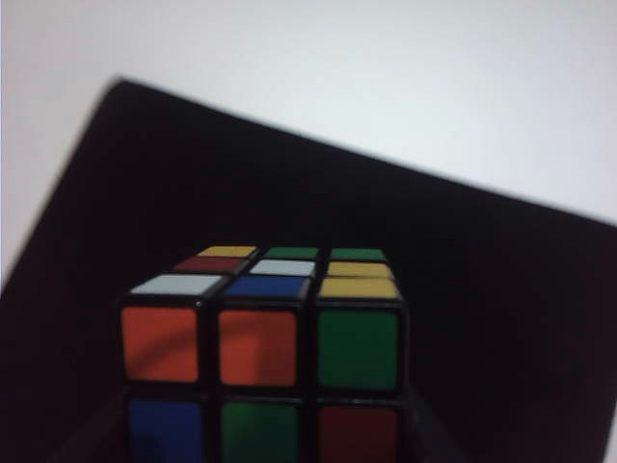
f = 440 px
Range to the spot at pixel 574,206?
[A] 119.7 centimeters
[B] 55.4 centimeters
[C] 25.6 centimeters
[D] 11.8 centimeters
C
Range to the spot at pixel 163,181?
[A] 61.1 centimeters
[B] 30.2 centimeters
B
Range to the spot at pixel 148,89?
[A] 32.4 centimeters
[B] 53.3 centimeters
A
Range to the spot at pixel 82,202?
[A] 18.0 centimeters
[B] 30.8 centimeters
B
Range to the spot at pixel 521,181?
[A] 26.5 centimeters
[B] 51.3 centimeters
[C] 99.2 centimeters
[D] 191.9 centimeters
A
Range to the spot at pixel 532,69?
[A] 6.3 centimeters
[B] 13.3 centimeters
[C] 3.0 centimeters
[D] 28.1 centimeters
D
